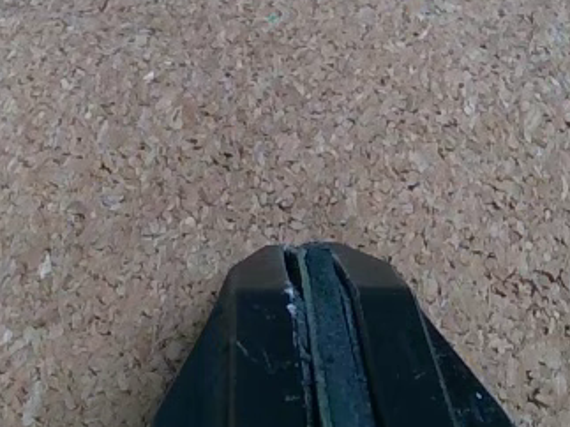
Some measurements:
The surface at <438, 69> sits 12.6 centimetres from the camera.
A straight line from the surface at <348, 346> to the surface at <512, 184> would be 5.6 centimetres long.
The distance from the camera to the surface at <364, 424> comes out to 6.5 centimetres.
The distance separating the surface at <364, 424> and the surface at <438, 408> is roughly 0.7 centimetres.
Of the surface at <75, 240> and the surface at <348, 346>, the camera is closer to the surface at <348, 346>.
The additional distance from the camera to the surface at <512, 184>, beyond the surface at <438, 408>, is 5.0 centimetres.
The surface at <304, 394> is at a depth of 6.6 centimetres.
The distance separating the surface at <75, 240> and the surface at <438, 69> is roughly 7.0 centimetres.
